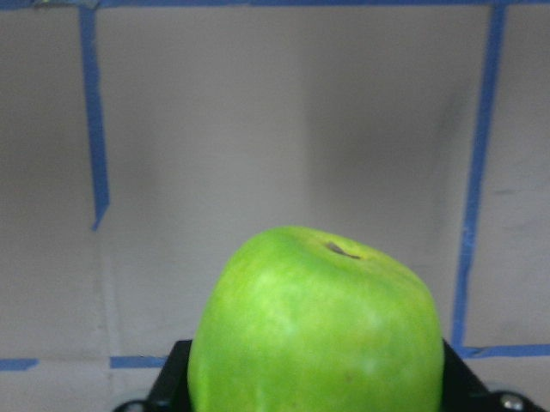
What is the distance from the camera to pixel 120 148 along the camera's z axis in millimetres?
251

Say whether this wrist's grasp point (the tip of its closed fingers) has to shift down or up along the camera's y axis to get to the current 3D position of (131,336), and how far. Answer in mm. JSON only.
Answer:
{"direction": "down", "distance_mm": 35}

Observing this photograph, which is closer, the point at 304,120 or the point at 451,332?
the point at 304,120

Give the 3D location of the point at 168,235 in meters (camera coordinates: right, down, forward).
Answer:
(-0.072, 0.020, 0.265)

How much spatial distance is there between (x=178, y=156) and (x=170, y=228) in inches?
1.90

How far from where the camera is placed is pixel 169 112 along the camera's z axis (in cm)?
24.7

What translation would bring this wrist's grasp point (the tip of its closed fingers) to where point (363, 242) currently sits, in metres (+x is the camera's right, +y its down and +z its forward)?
(0.047, -0.033, 0.109)

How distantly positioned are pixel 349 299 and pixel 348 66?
0.149 m

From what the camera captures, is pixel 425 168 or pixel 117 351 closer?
pixel 425 168

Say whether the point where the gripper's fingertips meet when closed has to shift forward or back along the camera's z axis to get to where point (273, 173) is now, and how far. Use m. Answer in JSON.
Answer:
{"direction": "forward", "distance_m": 0.097}

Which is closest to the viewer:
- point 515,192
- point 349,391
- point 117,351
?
point 349,391

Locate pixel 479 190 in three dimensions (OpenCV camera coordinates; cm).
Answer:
(13.3, -1.0, 26.3)

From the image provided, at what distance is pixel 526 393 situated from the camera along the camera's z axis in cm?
30.0

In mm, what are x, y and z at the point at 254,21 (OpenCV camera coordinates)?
(-13, -109, 236)

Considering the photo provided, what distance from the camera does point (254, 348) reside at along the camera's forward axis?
0.142 meters

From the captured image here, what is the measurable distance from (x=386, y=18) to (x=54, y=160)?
0.727ft

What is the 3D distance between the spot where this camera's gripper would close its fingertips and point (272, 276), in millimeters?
32

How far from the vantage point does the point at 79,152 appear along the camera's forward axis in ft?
0.824

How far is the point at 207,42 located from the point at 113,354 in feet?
0.729

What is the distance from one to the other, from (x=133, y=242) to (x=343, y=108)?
0.162 meters

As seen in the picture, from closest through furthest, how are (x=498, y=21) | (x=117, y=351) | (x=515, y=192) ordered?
(x=498, y=21)
(x=515, y=192)
(x=117, y=351)

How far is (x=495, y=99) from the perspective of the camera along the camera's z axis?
249mm

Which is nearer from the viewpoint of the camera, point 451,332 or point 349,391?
point 349,391

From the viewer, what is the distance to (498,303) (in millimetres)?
282

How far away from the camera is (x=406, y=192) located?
0.860 ft

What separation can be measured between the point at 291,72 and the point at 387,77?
0.059 meters

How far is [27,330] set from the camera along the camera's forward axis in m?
0.279
